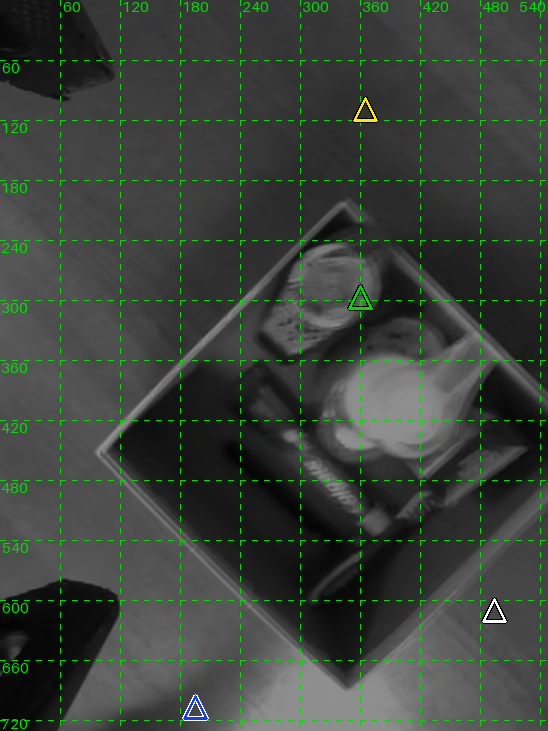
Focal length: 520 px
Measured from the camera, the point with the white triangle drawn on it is fifteen inches away.
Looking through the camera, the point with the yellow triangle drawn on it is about fourteen inches away.
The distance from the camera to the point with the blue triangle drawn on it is fifteen inches.
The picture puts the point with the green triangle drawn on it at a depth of eight inches.
